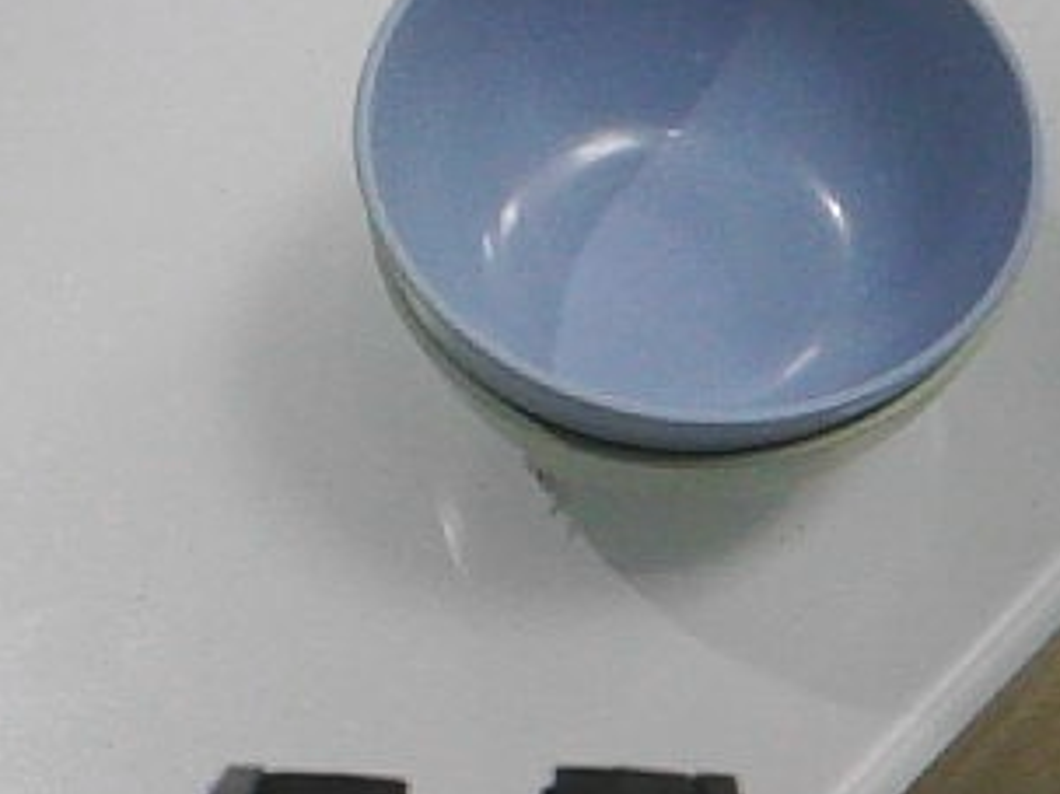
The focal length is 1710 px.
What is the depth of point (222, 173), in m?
0.431
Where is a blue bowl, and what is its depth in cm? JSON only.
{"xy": [701, 141], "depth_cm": 39.5}
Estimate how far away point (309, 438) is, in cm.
39.4
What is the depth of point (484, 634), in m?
0.368
